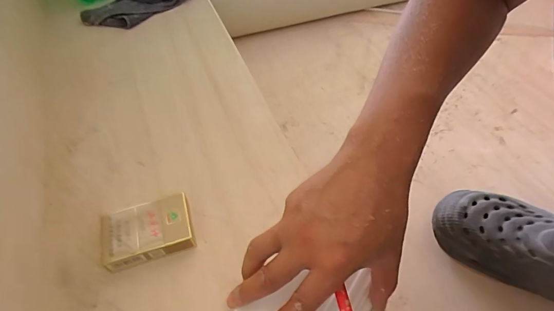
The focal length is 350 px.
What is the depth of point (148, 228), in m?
0.347
